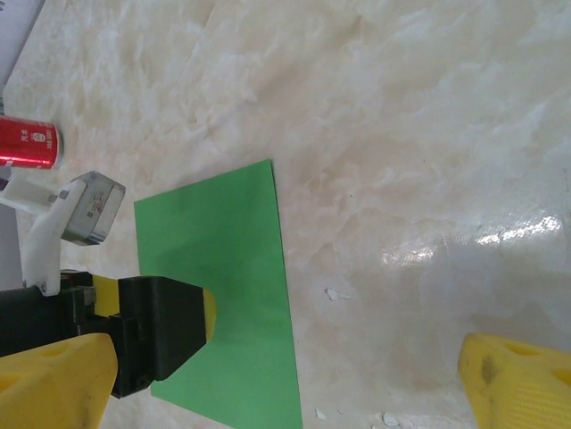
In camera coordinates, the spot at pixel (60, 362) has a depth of 73 mm.
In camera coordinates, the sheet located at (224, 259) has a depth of 273 mm.
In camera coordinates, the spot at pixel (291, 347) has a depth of 232 mm.
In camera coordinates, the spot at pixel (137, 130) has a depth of 354 mm.
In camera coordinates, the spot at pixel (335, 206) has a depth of 208 mm.
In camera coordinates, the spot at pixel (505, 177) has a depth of 152 mm.
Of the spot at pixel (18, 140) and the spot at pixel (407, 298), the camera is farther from the spot at pixel (18, 140).
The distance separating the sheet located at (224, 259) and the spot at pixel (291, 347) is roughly 84 mm.
